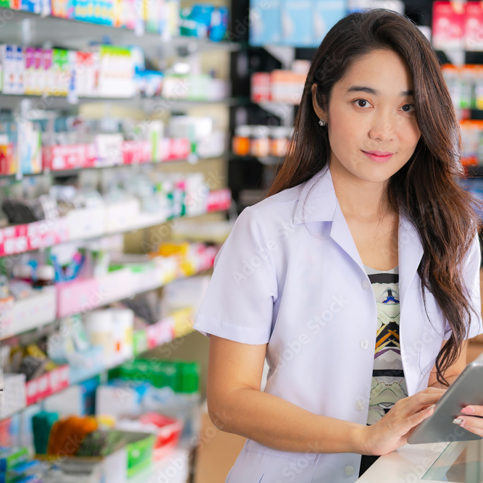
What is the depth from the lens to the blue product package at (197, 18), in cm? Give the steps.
Edges: (181, 10), (213, 10)
Physical size across the line of sight ~ 19.7 cm
Size in the image = 213 - 181 = 32 px
Focal length ~ 730 px
Distance from the camera = focal length * physical size / size in the image = 730 * 19.7 / 32 = 449.4 cm
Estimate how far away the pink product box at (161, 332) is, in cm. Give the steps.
Edges: (172, 317), (148, 348)
Physical size across the line of sight ~ 21.2 cm
Size in the image = sqrt((172 - 148)**2 + (348 - 317)**2) = 39 px
Distance from the camera = focal length * physical size / size in the image = 730 * 21.2 / 39 = 396.8 cm
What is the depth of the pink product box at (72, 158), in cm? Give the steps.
Edges: (42, 158), (95, 155)
Physical size across the line of sight ~ 22.8 cm
Size in the image = sqrt((95 - 42)**2 + (158 - 155)**2) = 53 px
Distance from the camera = focal length * physical size / size in the image = 730 * 22.8 / 53 = 314.0 cm
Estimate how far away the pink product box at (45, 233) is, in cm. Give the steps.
Edges: (27, 237), (69, 228)
Physical size across the line of sight ~ 17.5 cm
Size in the image = sqrt((69 - 27)**2 + (237 - 228)**2) = 43 px
Distance from the camera = focal length * physical size / size in the image = 730 * 17.5 / 43 = 297.1 cm
